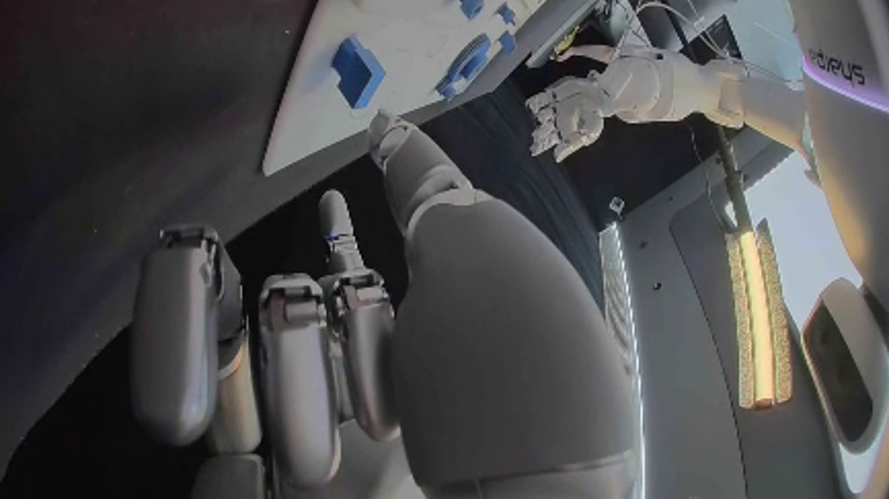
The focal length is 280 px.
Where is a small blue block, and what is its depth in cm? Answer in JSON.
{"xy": [360, 72], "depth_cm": 12.6}
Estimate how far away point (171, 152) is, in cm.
9.1
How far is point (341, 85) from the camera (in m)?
0.133
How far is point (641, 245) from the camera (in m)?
2.066
